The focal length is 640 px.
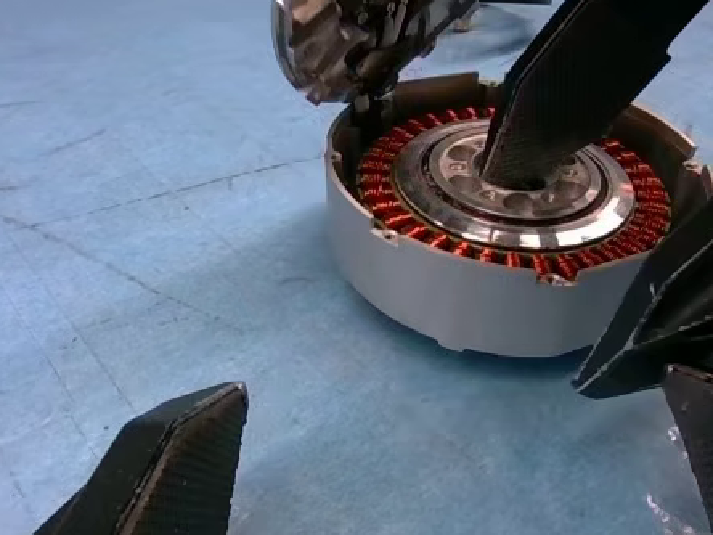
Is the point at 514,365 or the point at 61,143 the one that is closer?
the point at 514,365

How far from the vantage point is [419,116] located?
0.176 m

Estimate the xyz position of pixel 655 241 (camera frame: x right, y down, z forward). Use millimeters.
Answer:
(66, -6, 136)

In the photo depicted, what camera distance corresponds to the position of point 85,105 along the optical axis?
23.3 cm

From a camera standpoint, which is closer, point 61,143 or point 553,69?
point 553,69

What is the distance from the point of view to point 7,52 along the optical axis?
0.268 meters

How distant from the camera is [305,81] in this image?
5.30 inches

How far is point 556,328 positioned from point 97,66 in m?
0.215

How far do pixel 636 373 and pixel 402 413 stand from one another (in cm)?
4.8

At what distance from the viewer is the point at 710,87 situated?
258 millimetres

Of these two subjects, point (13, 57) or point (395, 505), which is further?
point (13, 57)

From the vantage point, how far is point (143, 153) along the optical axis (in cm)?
20.9

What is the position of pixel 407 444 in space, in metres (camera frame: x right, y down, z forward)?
(0.010, 0.035, 0.124)

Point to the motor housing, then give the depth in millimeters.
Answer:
(500, 264), 131 millimeters

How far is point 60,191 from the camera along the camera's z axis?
0.629ft

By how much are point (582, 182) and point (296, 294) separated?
74 mm

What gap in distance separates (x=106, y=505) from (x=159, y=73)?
0.219 meters

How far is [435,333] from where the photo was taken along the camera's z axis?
0.443 feet
